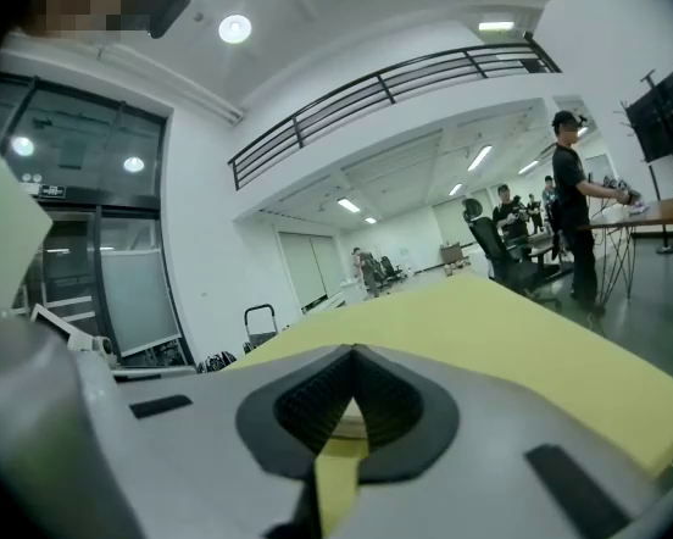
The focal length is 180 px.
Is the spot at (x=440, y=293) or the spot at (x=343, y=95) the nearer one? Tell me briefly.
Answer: The spot at (x=440, y=293) is closer to the camera.
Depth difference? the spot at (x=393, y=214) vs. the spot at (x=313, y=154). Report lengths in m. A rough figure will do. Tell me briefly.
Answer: The spot at (x=393, y=214) sits 3.3 m further back.
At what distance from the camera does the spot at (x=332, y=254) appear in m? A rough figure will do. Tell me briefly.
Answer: Looks like 6.9 m.
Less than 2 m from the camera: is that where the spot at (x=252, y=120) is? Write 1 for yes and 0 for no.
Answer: 0
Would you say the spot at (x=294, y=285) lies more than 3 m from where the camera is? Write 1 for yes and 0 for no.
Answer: 1
